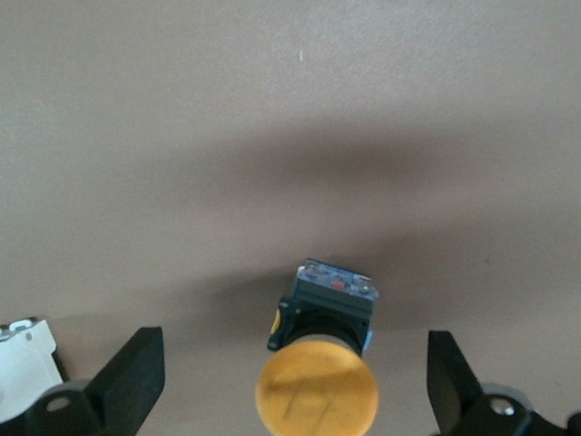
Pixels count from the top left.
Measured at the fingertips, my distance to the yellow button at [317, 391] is 1.0 in.
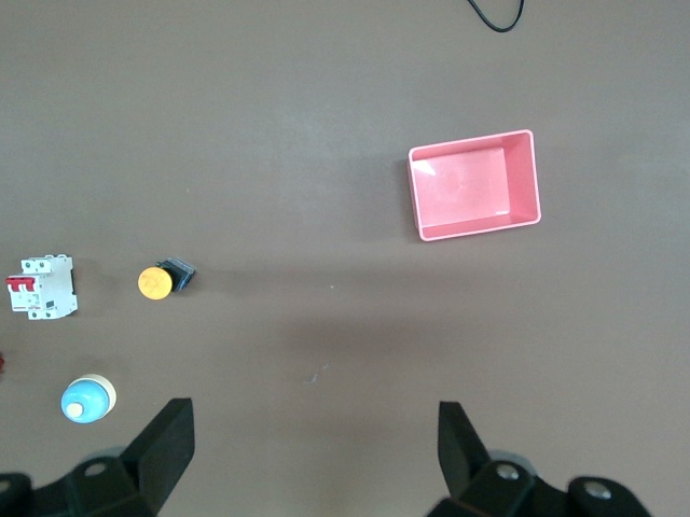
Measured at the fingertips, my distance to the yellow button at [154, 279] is 15.4 in.
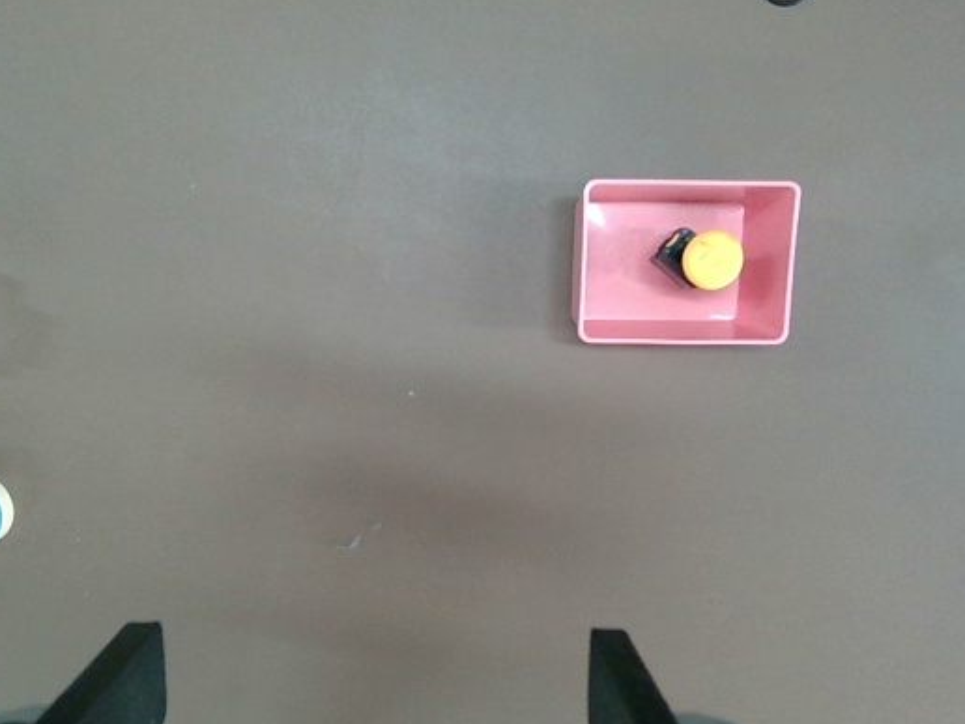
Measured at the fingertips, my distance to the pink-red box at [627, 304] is 17.3 in.
